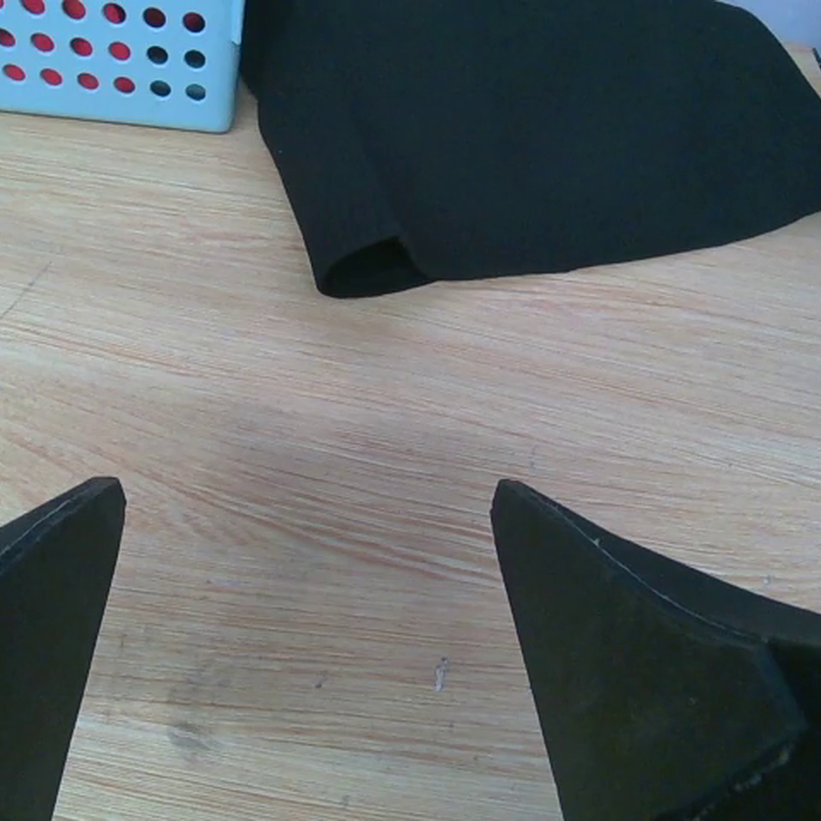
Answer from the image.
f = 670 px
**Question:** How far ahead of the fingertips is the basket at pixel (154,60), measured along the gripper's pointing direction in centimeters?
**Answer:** That'd be 19.9 cm.

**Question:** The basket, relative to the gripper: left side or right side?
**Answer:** Going by the photo, left.

